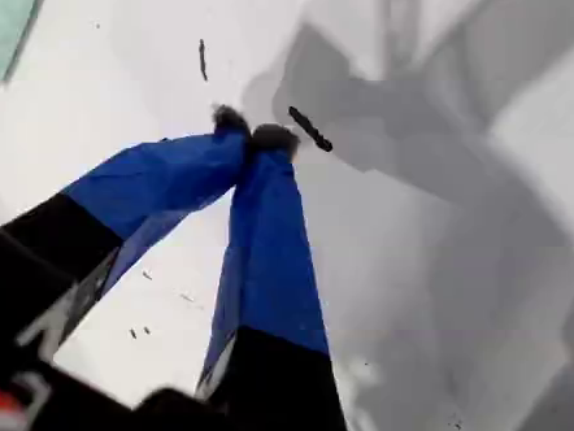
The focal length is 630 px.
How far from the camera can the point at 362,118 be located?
0.152 meters

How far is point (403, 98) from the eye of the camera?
0.145 metres

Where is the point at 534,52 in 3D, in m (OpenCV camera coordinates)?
(0.047, -0.031, 0.125)

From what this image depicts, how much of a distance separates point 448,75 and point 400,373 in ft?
0.254

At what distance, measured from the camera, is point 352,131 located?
155 millimetres

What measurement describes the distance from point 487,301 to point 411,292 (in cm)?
1.9

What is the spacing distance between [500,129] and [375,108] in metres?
0.029

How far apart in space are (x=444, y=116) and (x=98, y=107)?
12.6 centimetres

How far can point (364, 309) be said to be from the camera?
170mm

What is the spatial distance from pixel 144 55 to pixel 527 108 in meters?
0.115

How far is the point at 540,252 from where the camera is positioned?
13.7 centimetres

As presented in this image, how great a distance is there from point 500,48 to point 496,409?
0.083m

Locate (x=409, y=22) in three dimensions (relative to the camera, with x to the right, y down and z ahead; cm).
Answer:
(2.6, -4.1, 13.8)

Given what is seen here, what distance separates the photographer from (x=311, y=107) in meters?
0.160

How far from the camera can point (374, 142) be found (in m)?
0.153

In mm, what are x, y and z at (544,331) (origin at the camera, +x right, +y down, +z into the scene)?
(55, 25, 142)

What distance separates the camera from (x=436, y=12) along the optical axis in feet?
0.440

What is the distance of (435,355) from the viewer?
161 millimetres
